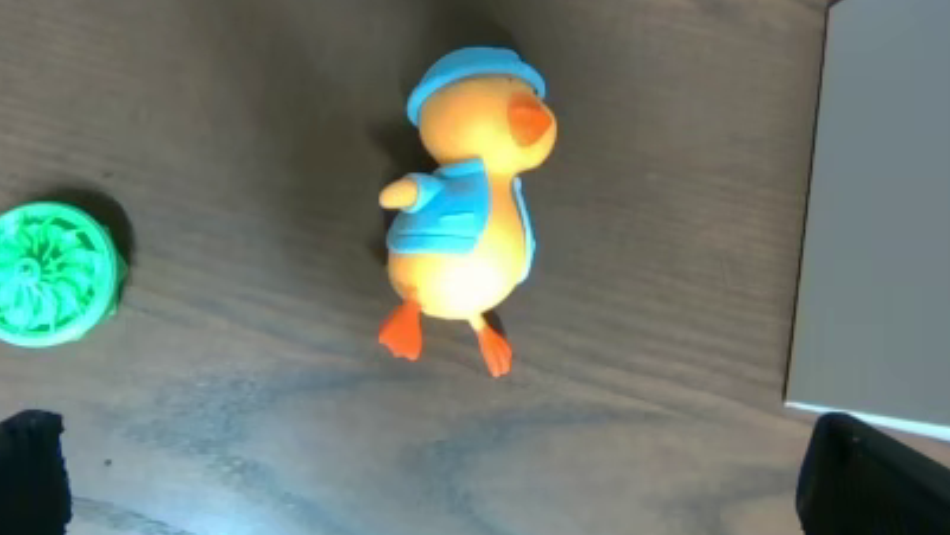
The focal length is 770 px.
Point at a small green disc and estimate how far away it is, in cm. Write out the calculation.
Location: (46, 268)
Edges: (7, 213), (77, 339)
Size in the image = sqrt((77 - 7)**2 + (339 - 213)**2) = 144 px
True size ~ 5.3 cm
Distance = focal length * true size / size in the image = 770 * 5.3 / 144 = 28.3 cm
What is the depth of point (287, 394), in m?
0.30
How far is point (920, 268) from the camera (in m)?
0.27
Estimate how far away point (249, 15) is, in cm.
32.9
